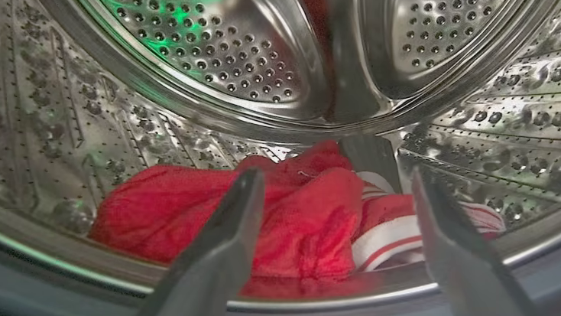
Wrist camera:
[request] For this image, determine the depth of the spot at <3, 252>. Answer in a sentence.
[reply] Looking through the camera, the spot at <3, 252> is about 164 millimetres away.
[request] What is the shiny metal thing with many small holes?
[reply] A washing machine drum
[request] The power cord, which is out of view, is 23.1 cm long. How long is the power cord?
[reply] 23.1 cm
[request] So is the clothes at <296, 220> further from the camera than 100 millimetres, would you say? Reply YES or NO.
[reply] YES
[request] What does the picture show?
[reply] A gripper's two fingers are in front of red and white-striped fabric lying inside a shiny perforated metal washing machine drum.
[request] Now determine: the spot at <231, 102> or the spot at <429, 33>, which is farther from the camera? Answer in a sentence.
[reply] In this photo, of the spot at <231, 102> and the spot at <429, 33>, the more distant one is the spot at <231, 102>.
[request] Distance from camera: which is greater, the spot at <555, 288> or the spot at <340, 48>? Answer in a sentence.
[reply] Of the spot at <555, 288> and the spot at <340, 48>, the one farther from the camera is the spot at <340, 48>.
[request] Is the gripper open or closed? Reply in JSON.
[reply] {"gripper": "open"}
